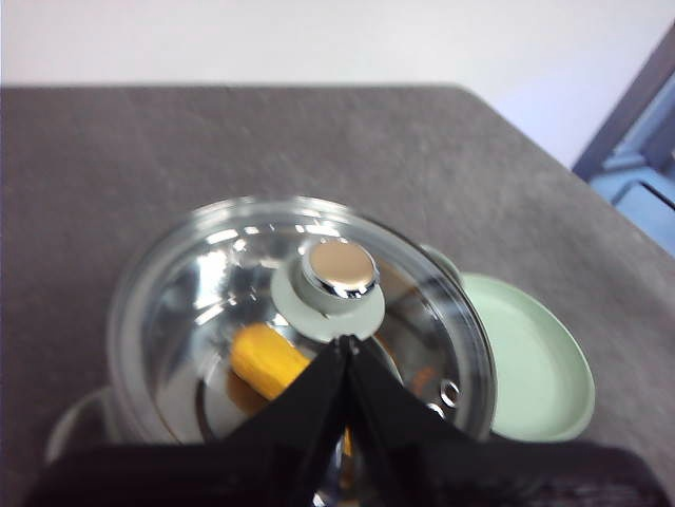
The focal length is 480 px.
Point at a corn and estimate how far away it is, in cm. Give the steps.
Location: (269, 360)
Edge pixels: (243, 381), (283, 336)
Span in pixels = sqrt((283 - 243)^2 + (381 - 336)^2) = 60 px
Physical span: about 3.8 cm
Distance from the camera = focal length * physical span / span in pixels = 480 * 3.8 / 60 = 30.4 cm
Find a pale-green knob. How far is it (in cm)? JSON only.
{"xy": [335, 277], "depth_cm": 26.7}
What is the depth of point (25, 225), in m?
0.474
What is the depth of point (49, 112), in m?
0.609
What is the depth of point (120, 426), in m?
0.233
